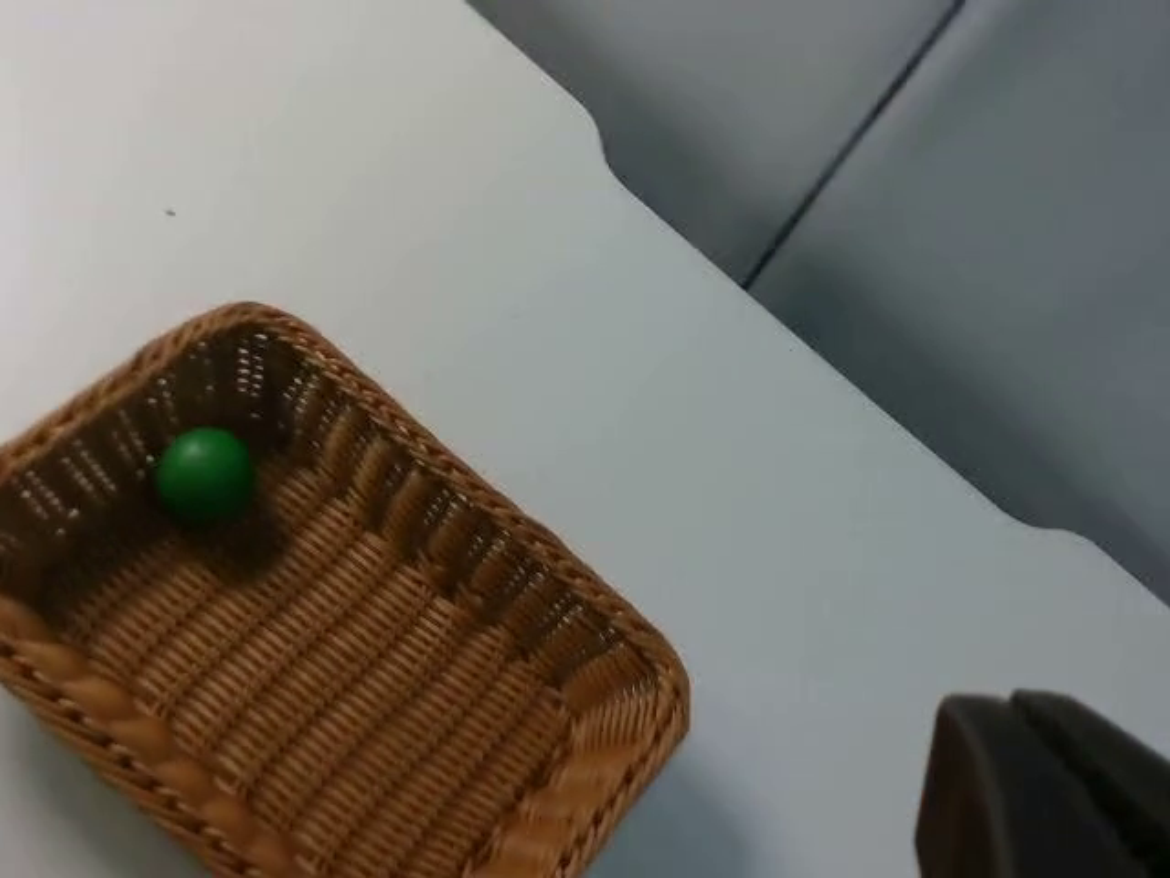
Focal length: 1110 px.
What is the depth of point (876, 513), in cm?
67.0
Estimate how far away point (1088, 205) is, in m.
0.616
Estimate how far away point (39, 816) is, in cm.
46.4
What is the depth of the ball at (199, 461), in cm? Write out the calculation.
Actual size ≈ 4.3 cm
Endpoints: (189, 430), (219, 520)
Size in the image = √((219 − 189)² + (520 − 430)²) = 95 px
Depth = focal length × actual size / size in the image = 1110 × 4.3 / 95 = 50.2 cm
